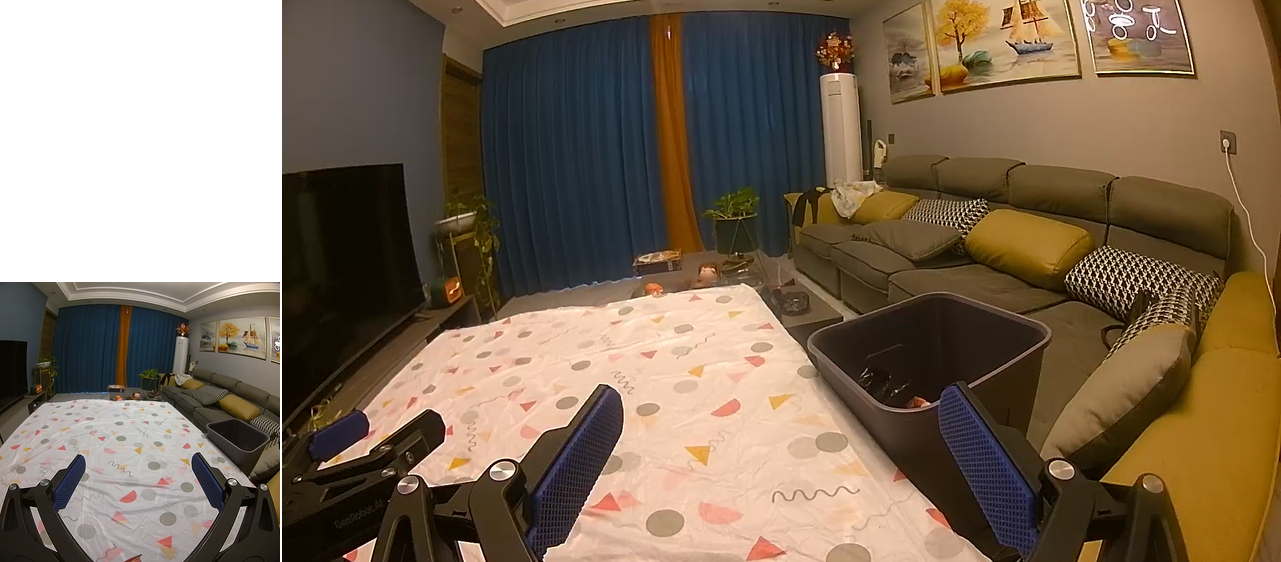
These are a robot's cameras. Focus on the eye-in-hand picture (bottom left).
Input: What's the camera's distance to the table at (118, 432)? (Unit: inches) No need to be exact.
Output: 17
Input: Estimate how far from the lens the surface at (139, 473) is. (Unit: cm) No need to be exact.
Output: 29
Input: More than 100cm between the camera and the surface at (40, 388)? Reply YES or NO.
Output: YES
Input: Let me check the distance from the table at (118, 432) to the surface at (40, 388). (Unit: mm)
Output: 2021
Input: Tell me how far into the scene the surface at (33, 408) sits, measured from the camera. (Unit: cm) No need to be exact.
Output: 138
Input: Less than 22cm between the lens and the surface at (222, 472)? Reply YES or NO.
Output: NO
